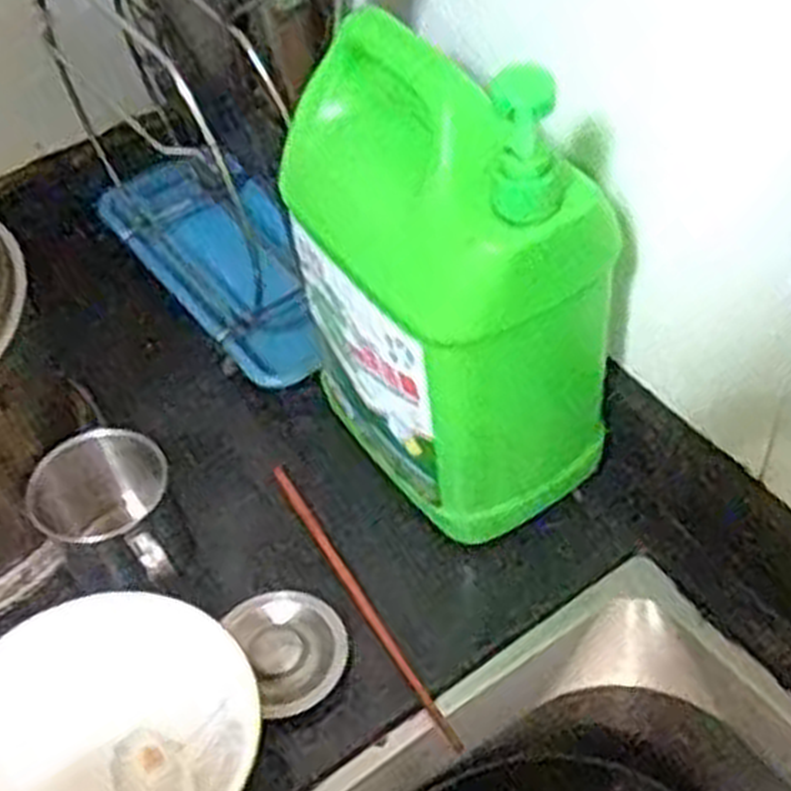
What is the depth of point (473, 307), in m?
0.580
